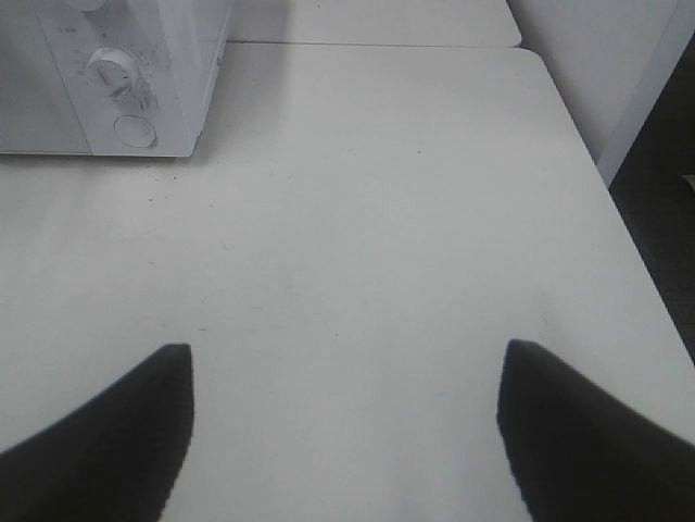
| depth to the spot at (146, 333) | 401 millimetres. |
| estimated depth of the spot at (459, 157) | 551 millimetres. |
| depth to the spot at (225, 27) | 660 millimetres. |
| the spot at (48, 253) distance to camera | 450 millimetres. |
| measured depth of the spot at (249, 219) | 482 millimetres. |
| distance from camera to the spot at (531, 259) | 460 millimetres. |
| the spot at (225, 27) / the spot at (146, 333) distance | 415 millimetres. |
